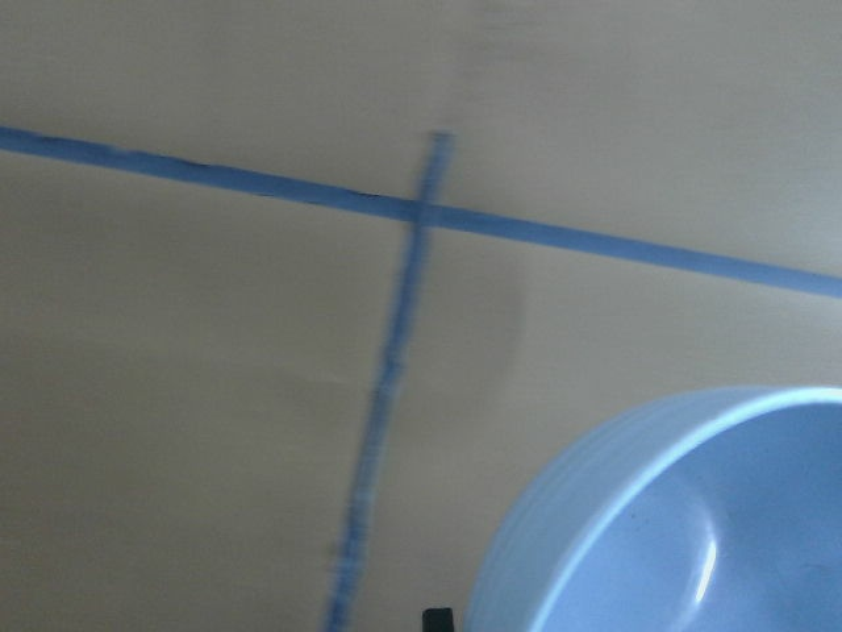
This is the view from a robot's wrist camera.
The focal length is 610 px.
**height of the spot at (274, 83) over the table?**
Its height is 0.0 centimetres.

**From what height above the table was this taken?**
The camera is at 28.1 centimetres.

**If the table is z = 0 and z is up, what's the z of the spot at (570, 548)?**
Its height is 13.9 centimetres.

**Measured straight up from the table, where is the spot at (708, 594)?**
It's 9.5 centimetres up.

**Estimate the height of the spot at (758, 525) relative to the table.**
It's 10.0 centimetres up.

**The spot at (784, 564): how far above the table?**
Its height is 10.2 centimetres.

